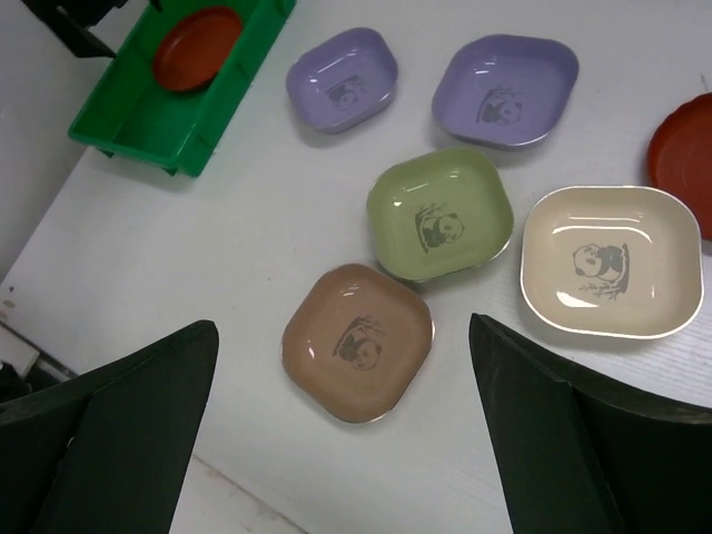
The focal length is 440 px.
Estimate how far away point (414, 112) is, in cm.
55.0
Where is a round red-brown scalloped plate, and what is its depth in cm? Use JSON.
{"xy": [681, 145], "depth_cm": 43.1}
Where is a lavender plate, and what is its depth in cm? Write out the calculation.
Location: (505, 88)
Opposite edges: (448, 66), (562, 111)
Size in pixels = √((562 - 448)² + (111 - 66)²) = 123 px
Real size ≈ 14.0 cm
Distance = focal length × real size / size in pixels = 440 × 14.0 / 123 = 50.1 cm
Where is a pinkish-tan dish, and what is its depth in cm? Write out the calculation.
Location: (357, 339)
Opposite edges: (317, 401), (396, 283)
Size in pixels = √((396 - 317)² + (401 - 283)²) = 142 px
Real size ≈ 14.3 cm
Distance = focal length × real size / size in pixels = 440 × 14.3 / 142 = 44.3 cm
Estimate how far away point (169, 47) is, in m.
0.740
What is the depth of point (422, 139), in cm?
53.3
